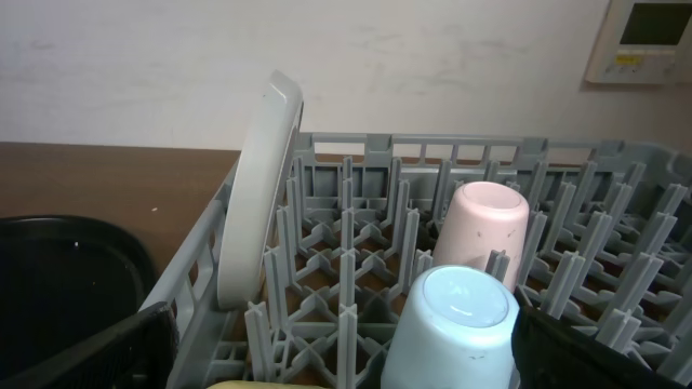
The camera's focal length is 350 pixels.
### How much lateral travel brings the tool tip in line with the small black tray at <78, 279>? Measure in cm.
left 25.7 centimeters

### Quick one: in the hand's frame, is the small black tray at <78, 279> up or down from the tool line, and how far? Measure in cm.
down 14.4 centimeters

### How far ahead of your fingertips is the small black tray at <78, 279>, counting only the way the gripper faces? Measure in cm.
~19.7 centimeters

